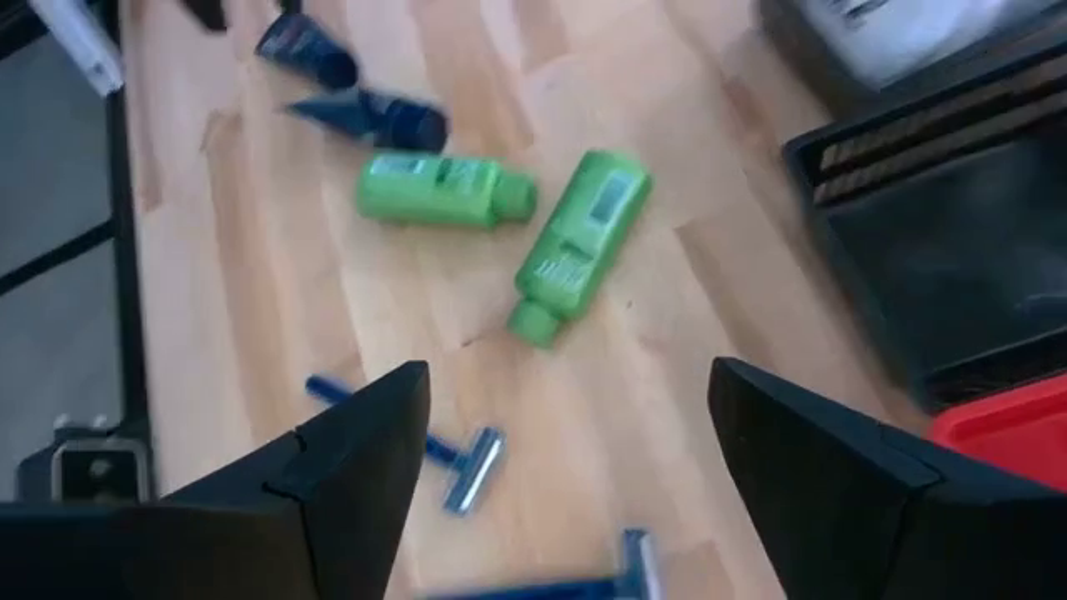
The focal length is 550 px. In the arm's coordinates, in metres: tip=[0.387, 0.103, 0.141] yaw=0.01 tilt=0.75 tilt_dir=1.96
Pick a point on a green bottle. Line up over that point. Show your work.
Green bottle: pixel (576, 249)
Where the gripper would land: (664, 439)
Offset right in the image ≈ -0.030 m
Offset up in the image ≈ 0.083 m
Image right, in the arm's axes = (cos(yaw), sin(yaw)) = (cos(0.01), sin(0.01)) = (1.000, 0.010)
Image up, in the arm's axes = (-sin(yaw), cos(yaw)) = (-0.010, 1.000)
Move = offset right × image right + offset up × image up = -0.030 × (1.000, 0.010) + 0.083 × (-0.010, 1.000) = (-0.031, 0.083) m
Target = tip + move = (0.387, 0.103) + (-0.031, 0.083) = (0.356, 0.186) m
Length of the move = √((-0.031)² + 0.083²) = 0.089 m
Lined up to begin with (within 0.02 m)? 0.089 ≥ 0.02, so no
